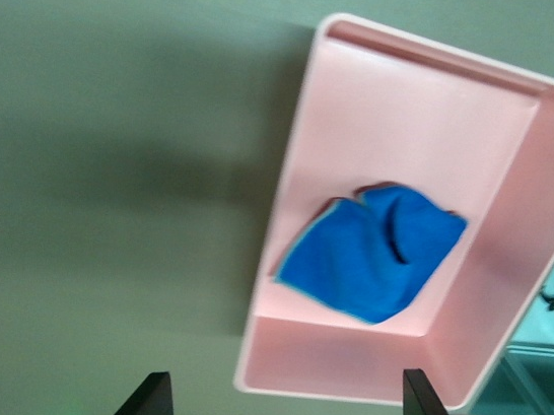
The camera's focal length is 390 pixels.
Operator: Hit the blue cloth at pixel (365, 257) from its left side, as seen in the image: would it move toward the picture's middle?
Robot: no
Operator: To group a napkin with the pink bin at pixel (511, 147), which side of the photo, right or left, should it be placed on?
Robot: right
